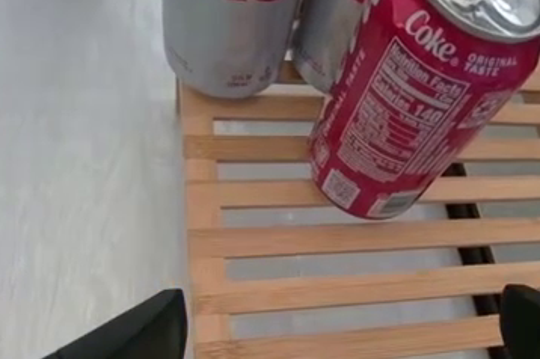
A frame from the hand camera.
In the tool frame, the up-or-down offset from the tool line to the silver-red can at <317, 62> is 50 millimeters up.
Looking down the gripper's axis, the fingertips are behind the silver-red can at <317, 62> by 185 millimeters.
